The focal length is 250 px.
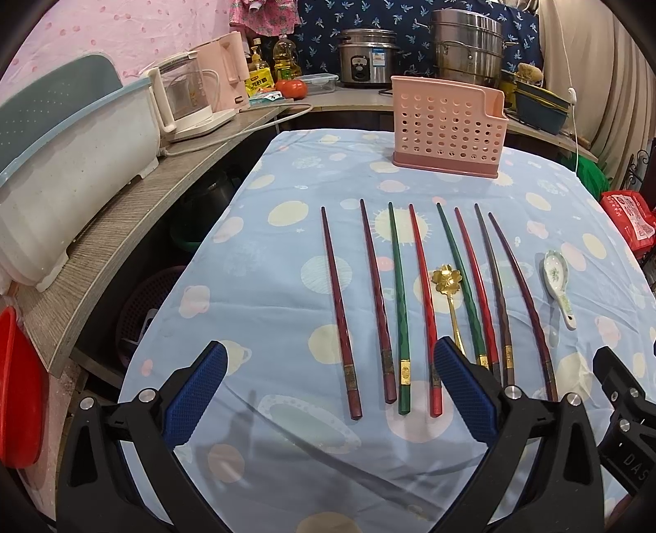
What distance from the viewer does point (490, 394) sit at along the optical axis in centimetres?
6.3

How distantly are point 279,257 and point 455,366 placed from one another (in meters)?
0.206

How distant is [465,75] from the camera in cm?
57.7

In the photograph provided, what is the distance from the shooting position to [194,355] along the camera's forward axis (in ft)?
0.622

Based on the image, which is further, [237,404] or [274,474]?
[237,404]

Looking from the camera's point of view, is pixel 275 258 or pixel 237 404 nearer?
pixel 237 404

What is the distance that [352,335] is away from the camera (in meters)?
0.192

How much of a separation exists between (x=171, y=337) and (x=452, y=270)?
274 mm

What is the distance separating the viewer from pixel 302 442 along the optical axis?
13.8 centimetres

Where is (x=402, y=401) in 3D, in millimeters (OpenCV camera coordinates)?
(50, 92, 149)

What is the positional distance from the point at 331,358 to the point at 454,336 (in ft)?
0.325

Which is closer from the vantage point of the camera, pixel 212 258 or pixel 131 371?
pixel 131 371

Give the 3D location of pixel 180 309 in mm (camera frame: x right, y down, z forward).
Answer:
(-152, 44, 227)

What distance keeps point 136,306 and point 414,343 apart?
60.4 centimetres

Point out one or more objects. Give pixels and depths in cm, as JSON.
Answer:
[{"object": "pale blue tablecloth", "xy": [262, 295], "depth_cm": 22.7}, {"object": "gold flower spoon", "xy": [449, 304], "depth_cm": 19.9}, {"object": "rice cooker", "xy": [367, 57], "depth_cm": 67.1}]

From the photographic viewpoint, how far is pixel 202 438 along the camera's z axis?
0.455 feet

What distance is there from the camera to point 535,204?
282mm

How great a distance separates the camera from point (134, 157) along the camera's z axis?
30.1 centimetres
